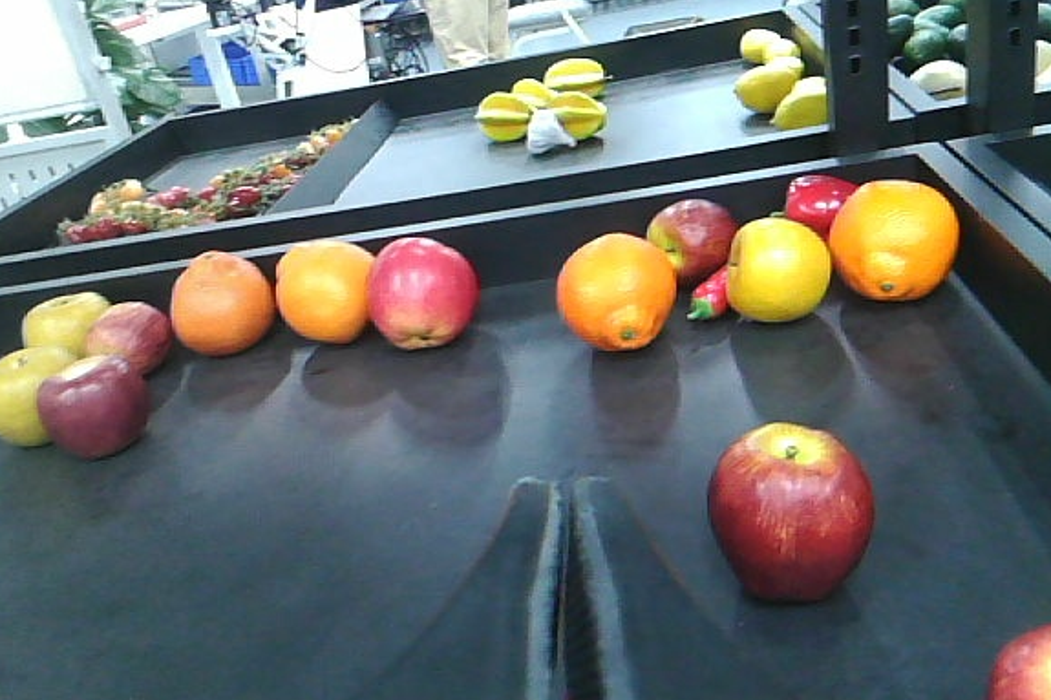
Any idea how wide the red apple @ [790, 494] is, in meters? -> 0.08 m
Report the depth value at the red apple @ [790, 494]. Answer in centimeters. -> 42 cm
